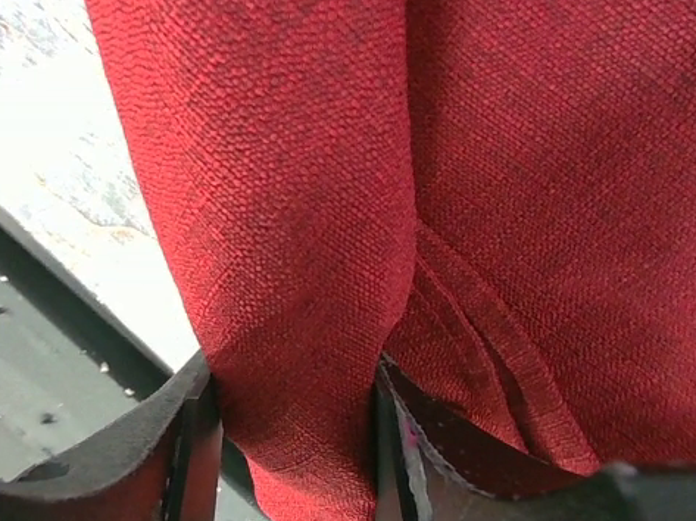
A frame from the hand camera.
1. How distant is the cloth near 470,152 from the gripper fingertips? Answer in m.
0.068m
